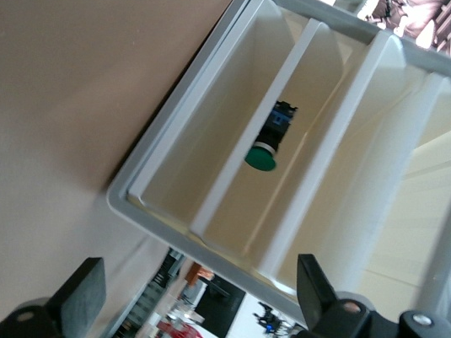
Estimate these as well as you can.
fingers to the green-capped push button at pixel (267,145) forward along the approach axis:
19 cm
sideways alignment to the green-capped push button at pixel (267,145):
6 cm to the right
wrist-cam vertical offset from the gripper axis to the green-capped push button at pixel (267,145):
4 cm up
